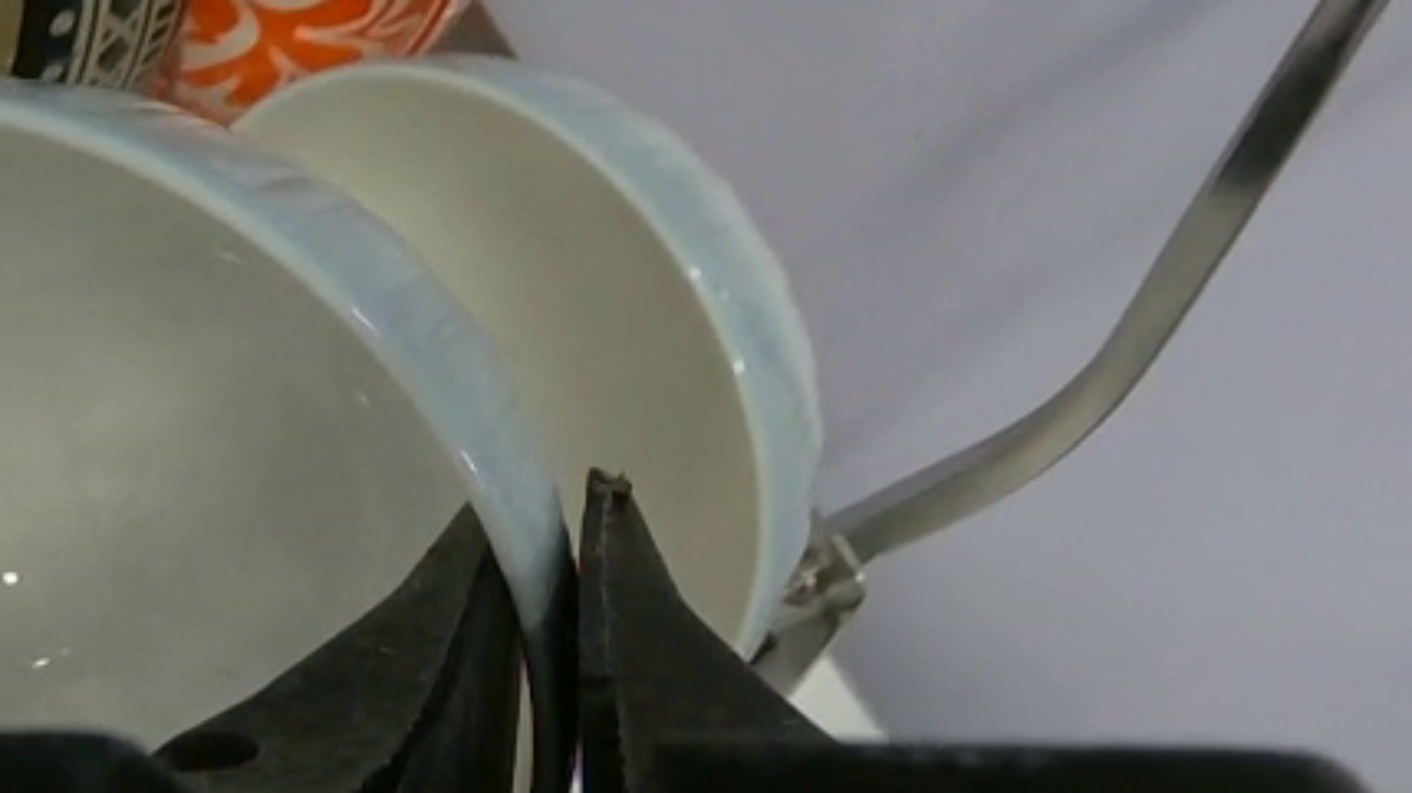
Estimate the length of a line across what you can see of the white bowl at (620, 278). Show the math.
Physical span ~ 8.9 cm
Edge pixels: (398, 60), (805, 535)
Span in pixels = sqrt((805 - 398)**2 + (535 - 60)**2) = 626 px
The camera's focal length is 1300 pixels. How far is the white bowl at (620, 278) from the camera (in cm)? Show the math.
Distance = focal length * physical span / span in pixels = 1300 * 8.9 / 626 = 18.5 cm
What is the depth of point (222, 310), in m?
0.153
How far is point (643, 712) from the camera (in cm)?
8.4
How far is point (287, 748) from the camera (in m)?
0.076
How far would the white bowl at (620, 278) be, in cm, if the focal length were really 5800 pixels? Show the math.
Distance = focal length * physical span / span in pixels = 5800 * 8.9 / 626 = 82.5 cm
